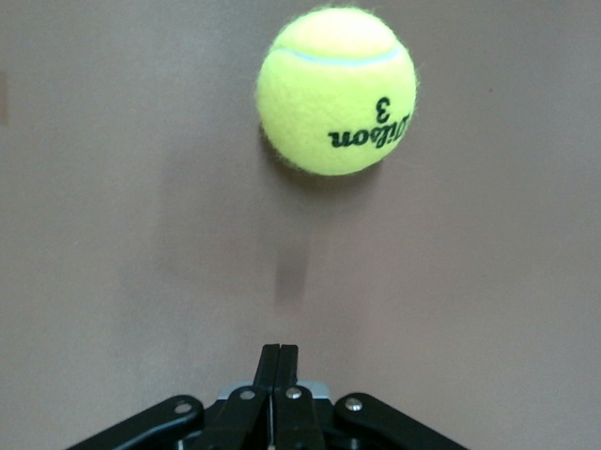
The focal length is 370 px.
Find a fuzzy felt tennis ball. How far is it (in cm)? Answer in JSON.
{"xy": [337, 91], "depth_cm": 13.6}
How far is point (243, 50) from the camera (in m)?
0.17
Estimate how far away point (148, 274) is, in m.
0.17
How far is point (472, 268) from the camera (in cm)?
21.1
